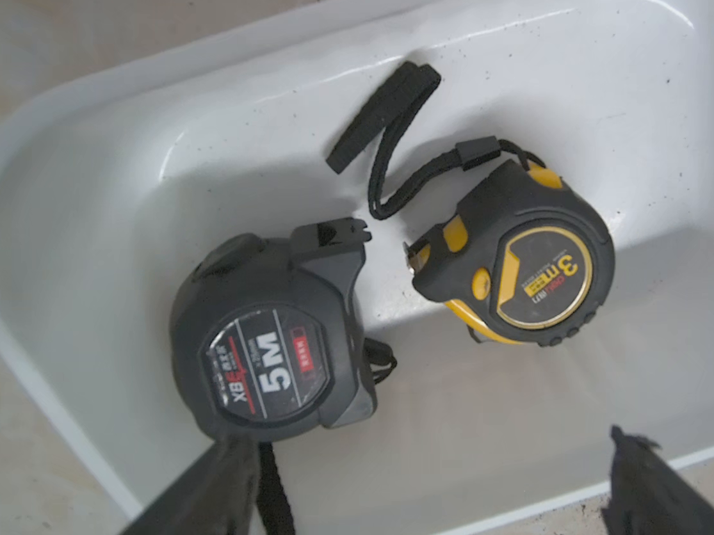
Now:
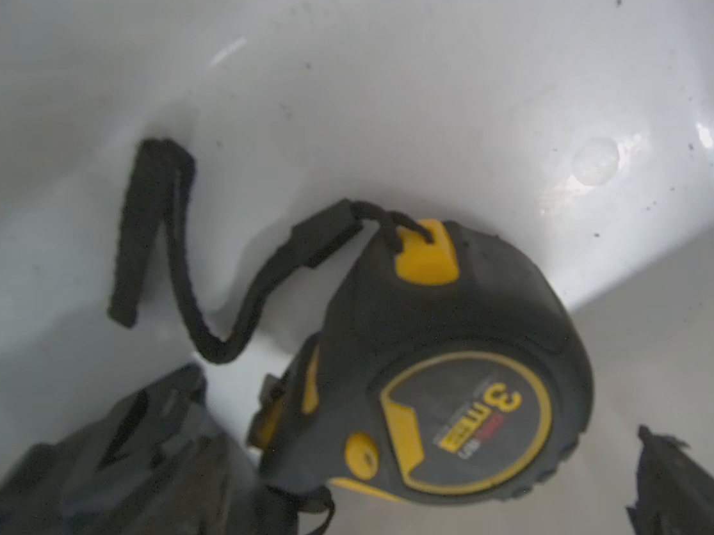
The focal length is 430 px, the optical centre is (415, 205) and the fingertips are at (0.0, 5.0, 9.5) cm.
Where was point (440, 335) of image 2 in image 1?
[549, 215]
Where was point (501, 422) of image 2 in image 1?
[562, 282]
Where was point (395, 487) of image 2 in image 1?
[488, 314]
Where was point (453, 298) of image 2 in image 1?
[562, 194]
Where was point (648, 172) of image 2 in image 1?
[655, 182]
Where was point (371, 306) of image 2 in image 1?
[510, 191]
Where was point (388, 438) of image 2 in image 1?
[499, 276]
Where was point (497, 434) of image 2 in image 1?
[557, 290]
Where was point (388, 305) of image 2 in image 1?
[523, 192]
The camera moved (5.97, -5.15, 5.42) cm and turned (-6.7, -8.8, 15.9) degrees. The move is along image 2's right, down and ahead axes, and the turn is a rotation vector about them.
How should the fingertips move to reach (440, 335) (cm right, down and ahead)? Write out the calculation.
In image 1: (549, 215)
Lens distortion: small
Corrected for the turn = (549, 215) rotated by (6.7, 8.8, -15.9) degrees = (617, 115)
Disparity in y = 115 − 335 = -220 px
Pixels from centre = 115 − 205 = -90 px
Depth = (focal length × move down − pixels from centre × move ahead) / disparity = (430 × (-5.15) − (-90) × 5.42) / (-220) = (-2214.5 − (-487.8)) / (-220) = -1726.7 / (-220) = 7.8 cm
Right of the camera ≈ 0.5 cm
Down from the camera ≈ 2.2 cm
Offset = (right, down, depth) − fingertips = (0.5, 2.2, 7.8) − (0.0, 5.0, 9.5) = (0.5, -2.8, -1.7) cm
Would the fingertips close on that exact spot? no
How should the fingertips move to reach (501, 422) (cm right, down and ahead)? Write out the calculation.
In image 1: (562, 282)
Lens distortion: small
Corrected for the turn = (562, 282) rotated by (6.7, 8.8, -15.9) degrees = (648, 180)
Disparity in y = 180 − 422 = -242 px
Pixels from centre = 180 − 205 = -25 px
Depth = (focal length × move down − pixels from centre × move ahead) / disparity = (430 × (-5.15) − (-25) × 5.42) / (-242) = (-2214.5 − (-135.5)) / (-242) = -2079 / (-242) = 8.6 cm
Right of the camera ≈ 1.7 cm
Down from the camera ≈ 4.0 cm
Offset = (right, down, depth) − fingertips = (1.7, 4.0, 8.6) − (0.0, 5.0, 9.5) = (1.7, -1.0, -0.9) cm
Would the fingertips close on that exact spot? maybe
